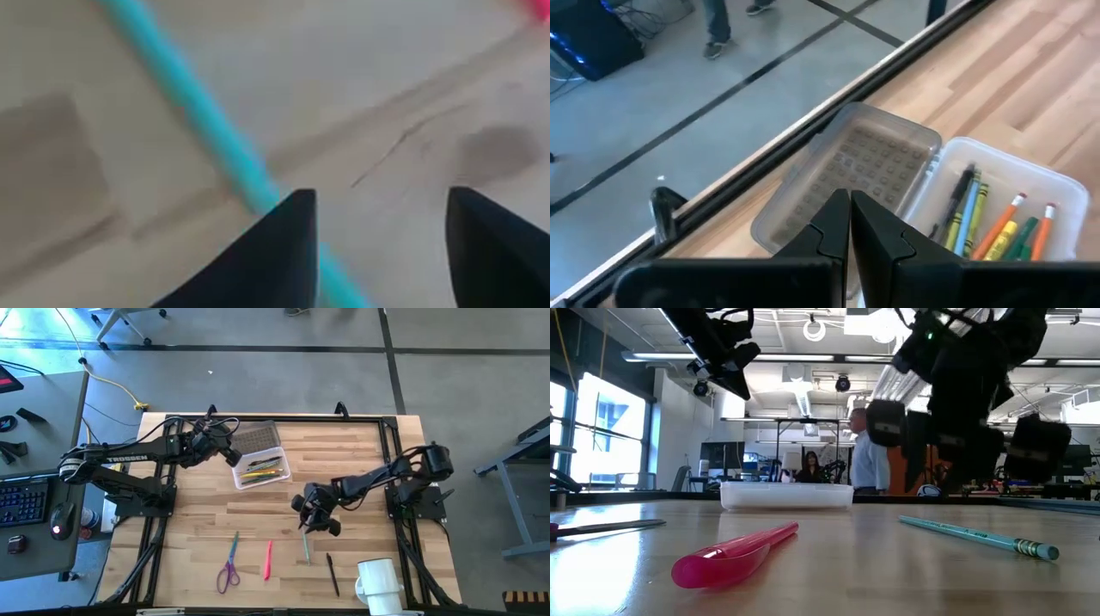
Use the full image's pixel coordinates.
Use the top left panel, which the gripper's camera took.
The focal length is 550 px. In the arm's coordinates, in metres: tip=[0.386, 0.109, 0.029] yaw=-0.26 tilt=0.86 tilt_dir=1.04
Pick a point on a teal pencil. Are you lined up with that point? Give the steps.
Teal pencil: pixel (222, 141)
Going straight down, the gripper lands at: (327, 248)
Offset right in the image ~ -0.029 m
Offset up in the image ~ 0.025 m
Image right, in the arm's axes = (cos(yaw), sin(yaw)) = (cos(-0.26), sin(-0.26)) = (0.966, -0.257)
Image up, in the arm's axes = (-sin(yaw), cos(yaw)) = (0.257, 0.966)
Move = offset right * image right + offset up * image up = -0.029 * (0.966, -0.257) + 0.025 * (0.257, 0.966) = (-0.022, 0.032) m
Goal = tip + move = (0.386, 0.109) + (-0.022, 0.032) = (0.364, 0.141) m
Distance to move = sqrt((-0.022)**2 + 0.032**2) = 0.039 m
Lined up (within 0.02 m)? 0.039 >= 0.02, so no
